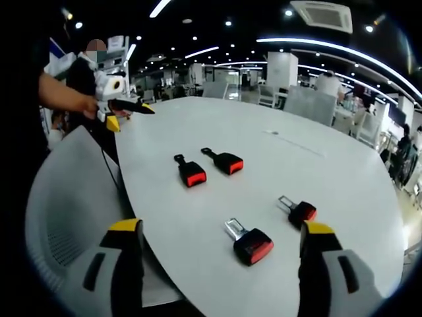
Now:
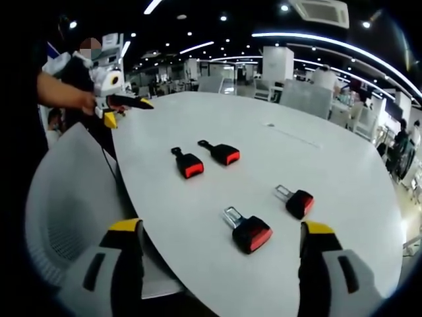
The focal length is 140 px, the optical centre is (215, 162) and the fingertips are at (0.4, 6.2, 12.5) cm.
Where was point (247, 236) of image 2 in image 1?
[249, 248]
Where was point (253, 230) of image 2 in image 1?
[255, 242]
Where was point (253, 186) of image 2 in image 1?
[256, 197]
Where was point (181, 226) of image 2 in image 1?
[182, 236]
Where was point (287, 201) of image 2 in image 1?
[290, 213]
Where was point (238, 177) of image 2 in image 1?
[241, 187]
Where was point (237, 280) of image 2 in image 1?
[236, 291]
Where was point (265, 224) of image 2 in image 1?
[267, 237]
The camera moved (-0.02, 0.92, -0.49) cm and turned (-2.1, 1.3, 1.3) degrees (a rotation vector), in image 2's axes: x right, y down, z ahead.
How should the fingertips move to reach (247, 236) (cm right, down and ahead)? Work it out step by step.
Same point in image 1: (249, 248)
Lens distortion: too large to triangulate
Depth ≈ 17.4 cm
Right of the camera ≈ 4.6 cm
Down from the camera ≈ 10.5 cm
Offset = (right, down, depth) − fingertips = (4.6, 10.5, 17.4) − (0.4, 6.2, 12.5) = (4.2, 4.3, 4.9) cm
Between the fingers? no
